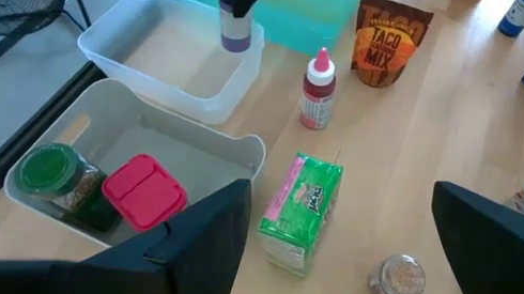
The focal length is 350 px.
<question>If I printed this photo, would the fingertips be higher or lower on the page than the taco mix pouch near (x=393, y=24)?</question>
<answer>lower</answer>
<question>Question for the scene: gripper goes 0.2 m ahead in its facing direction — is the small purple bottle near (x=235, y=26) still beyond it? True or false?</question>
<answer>true</answer>
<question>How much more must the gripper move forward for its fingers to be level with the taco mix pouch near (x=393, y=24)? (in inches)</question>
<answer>~12.1 in</answer>
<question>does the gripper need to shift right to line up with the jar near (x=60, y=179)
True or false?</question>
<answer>false</answer>
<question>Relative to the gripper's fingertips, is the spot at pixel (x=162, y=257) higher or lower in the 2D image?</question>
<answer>lower</answer>
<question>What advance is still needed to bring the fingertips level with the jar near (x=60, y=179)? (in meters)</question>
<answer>~0.137 m</answer>
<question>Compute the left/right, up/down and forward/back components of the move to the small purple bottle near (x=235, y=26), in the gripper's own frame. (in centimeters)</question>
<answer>9.0 cm left, 3.9 cm up and 29.4 cm forward</answer>
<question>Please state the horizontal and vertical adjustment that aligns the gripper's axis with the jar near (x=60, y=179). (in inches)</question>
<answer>7.9 in left and 2.6 in down</answer>
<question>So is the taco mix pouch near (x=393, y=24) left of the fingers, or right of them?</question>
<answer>right</answer>
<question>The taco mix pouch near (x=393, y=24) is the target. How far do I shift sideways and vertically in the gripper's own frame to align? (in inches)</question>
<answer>3.2 in right and 1.6 in up</answer>
